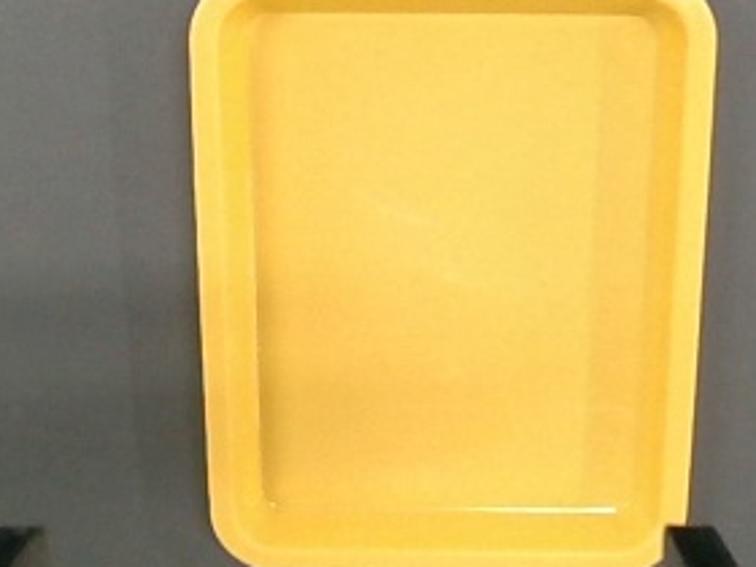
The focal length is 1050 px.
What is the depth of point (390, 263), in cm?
57.4
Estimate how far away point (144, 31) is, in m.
0.554
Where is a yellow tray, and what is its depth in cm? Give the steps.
Pixel: (454, 163)
Endpoints: (201, 270), (700, 270)
Apparent span = 700 - 201 = 499 px
Real span ≈ 26.0 cm
Depth = focal length · real span / apparent span = 1050 · 26.0 / 499 = 54.7 cm
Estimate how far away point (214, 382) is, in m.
0.566
